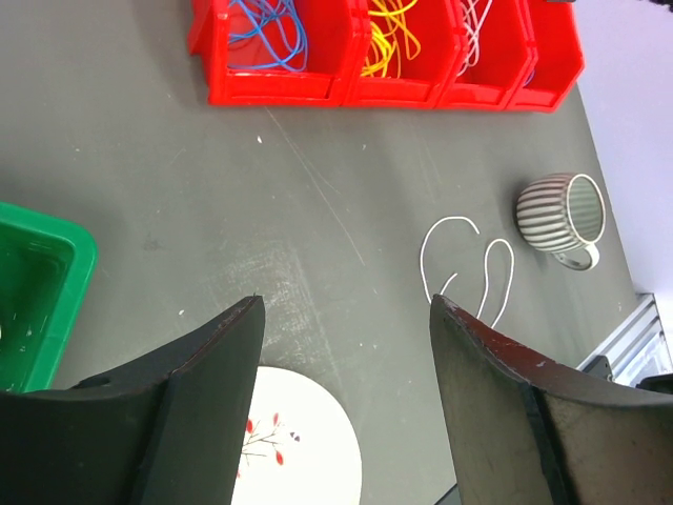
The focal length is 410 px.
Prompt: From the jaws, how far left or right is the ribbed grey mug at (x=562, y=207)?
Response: Right 25.5 cm.

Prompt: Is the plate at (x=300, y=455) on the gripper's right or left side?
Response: Left.

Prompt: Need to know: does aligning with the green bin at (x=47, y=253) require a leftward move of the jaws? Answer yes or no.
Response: Yes.

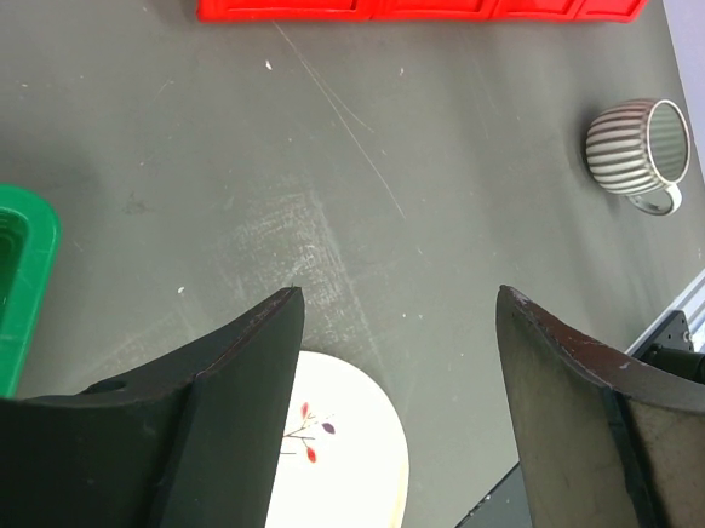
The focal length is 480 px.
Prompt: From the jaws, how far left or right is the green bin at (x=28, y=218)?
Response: Left 15.6 cm.

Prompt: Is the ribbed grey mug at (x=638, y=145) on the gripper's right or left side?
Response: Right.

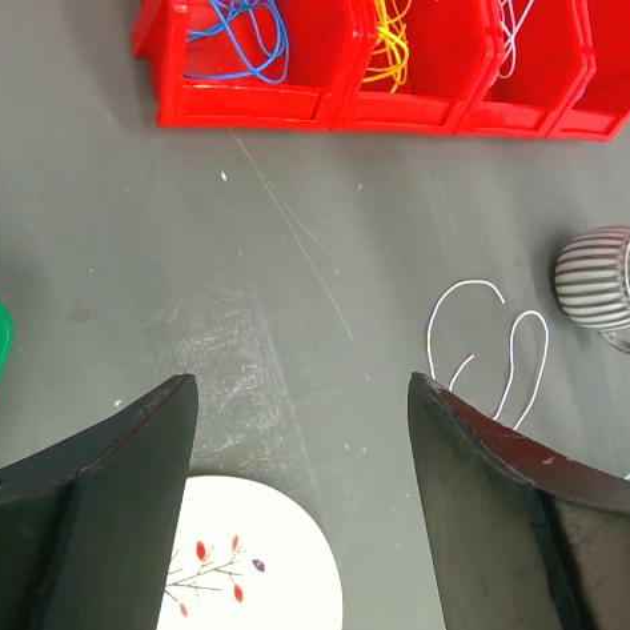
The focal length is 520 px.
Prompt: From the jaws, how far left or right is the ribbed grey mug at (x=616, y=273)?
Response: Right 28.0 cm.

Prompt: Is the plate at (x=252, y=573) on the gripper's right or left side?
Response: Left.

